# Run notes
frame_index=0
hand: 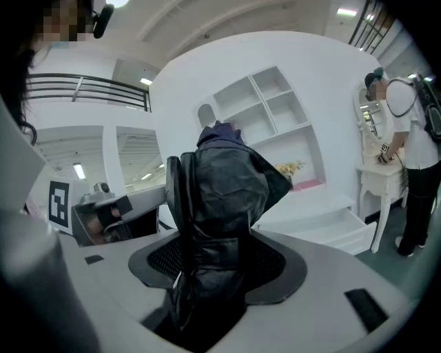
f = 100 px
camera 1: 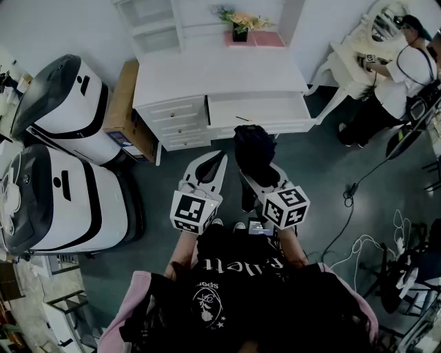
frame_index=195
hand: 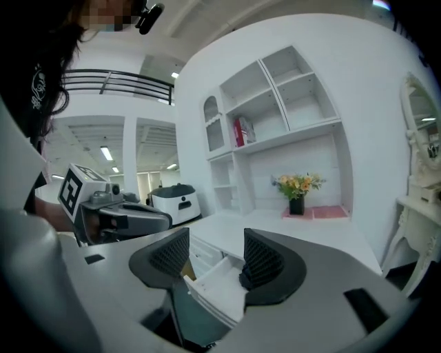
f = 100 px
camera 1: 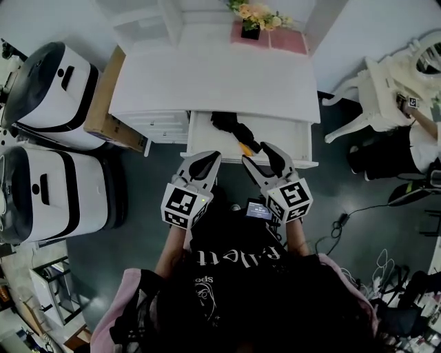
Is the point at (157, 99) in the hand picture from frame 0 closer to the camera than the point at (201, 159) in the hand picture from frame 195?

Nope

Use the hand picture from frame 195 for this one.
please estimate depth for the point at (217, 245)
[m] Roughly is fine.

0.47

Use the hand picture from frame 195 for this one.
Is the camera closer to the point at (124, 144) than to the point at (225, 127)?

Nope

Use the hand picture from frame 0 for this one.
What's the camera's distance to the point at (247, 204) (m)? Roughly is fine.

0.09

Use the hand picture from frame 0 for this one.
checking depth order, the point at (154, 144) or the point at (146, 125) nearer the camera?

point at (146, 125)

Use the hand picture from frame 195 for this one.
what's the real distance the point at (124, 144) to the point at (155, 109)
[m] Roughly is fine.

0.93

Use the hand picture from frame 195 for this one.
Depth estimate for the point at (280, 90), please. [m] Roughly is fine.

0.51

